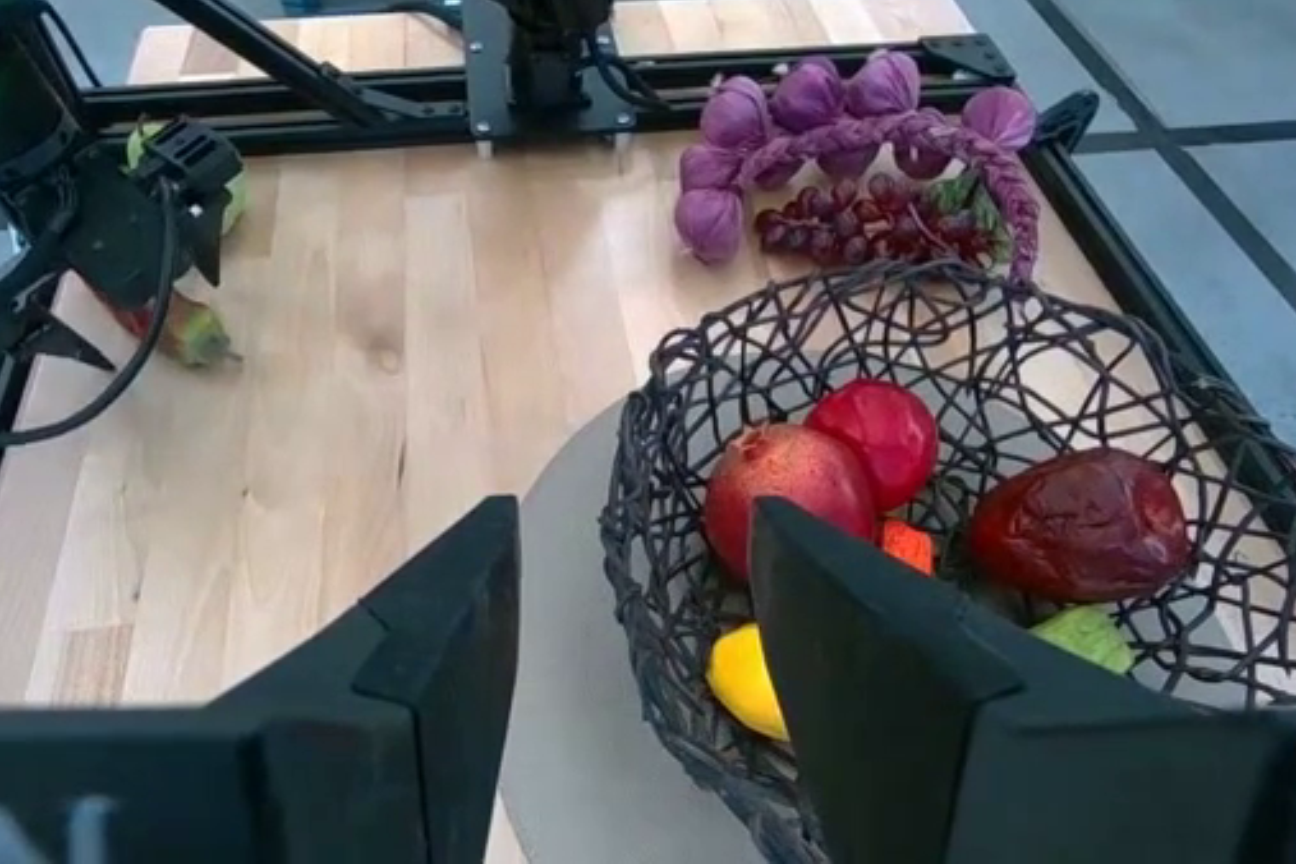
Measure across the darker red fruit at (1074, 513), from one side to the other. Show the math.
Real size ≈ 7.0 cm
Edges: (1064, 453), (1089, 602)
Size in pixels = √((1089 - 1064)² + (602 - 453)²) = 151 px
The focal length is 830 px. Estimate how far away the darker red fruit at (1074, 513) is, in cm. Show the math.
Distance from the camera = focal length × real size / size in pixels = 830 × 7.0 / 151 = 38.5 cm
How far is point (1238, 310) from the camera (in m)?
1.69
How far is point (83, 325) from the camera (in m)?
0.53
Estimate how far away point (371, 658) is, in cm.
6.5
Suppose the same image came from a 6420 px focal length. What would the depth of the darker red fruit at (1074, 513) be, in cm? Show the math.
Distance from the camera = focal length × real size / size in pixels = 6420 × 7.0 / 151 = 297.6 cm
